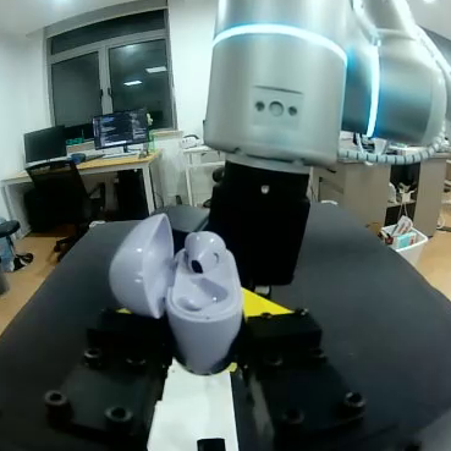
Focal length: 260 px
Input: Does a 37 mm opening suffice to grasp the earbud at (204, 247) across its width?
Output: yep
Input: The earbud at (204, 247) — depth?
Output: 10 cm
